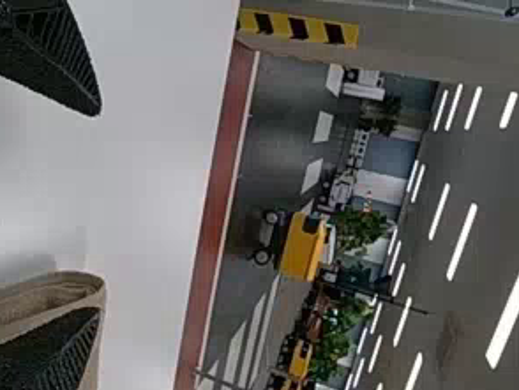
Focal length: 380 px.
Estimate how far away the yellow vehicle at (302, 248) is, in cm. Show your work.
True size ~ 71.4 cm
Opposite edges: (295, 278), (311, 218)
Apparent size = sqrt((311 - 295)**2 + (278 - 218)**2) = 62 px
Depth = focal length * true size / apparent size = 380 * 71.4 / 62 = 437.6 cm
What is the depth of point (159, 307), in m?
0.522
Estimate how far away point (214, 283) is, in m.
3.638
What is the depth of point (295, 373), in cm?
865.3
